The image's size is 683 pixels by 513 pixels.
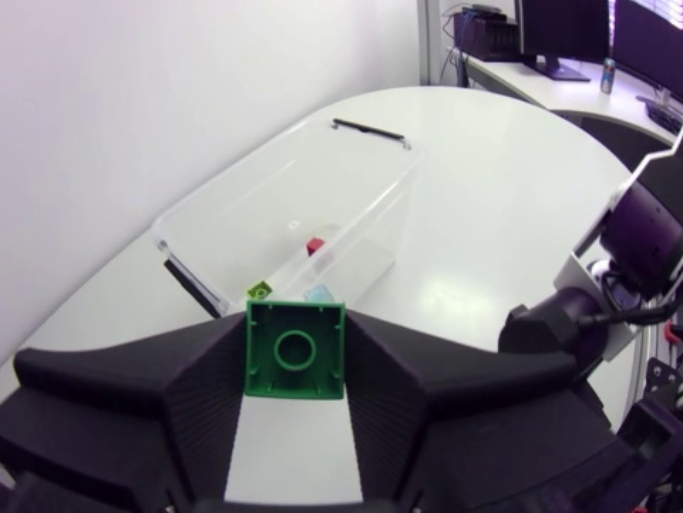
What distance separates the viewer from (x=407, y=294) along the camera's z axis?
0.435 m

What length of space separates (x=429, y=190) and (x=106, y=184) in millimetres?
605

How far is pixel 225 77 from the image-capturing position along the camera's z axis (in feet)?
1.929

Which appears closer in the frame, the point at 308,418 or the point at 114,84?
the point at 308,418

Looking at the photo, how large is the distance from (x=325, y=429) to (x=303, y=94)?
813 mm

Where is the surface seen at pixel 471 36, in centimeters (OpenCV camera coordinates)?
(61.1, -92.6, 108.6)

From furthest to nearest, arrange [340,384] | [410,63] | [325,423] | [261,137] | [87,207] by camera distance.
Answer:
1. [410,63]
2. [261,137]
3. [87,207]
4. [325,423]
5. [340,384]

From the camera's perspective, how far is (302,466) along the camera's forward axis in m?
0.294

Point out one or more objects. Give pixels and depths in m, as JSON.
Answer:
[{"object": "container", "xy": [278, 214], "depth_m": 0.438}, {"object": "green duplo brick", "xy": [296, 354], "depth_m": 0.095}]

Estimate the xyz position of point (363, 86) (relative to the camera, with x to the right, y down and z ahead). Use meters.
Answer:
(0.095, -0.599, 1.034)

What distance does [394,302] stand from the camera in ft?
1.405

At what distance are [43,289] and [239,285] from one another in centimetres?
41.7

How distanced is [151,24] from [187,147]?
27.4cm

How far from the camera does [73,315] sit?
0.434 meters

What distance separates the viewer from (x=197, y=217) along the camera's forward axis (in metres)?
0.340

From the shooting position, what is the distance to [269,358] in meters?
0.094

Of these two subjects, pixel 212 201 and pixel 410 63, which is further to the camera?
pixel 410 63

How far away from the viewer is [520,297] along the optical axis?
410 millimetres
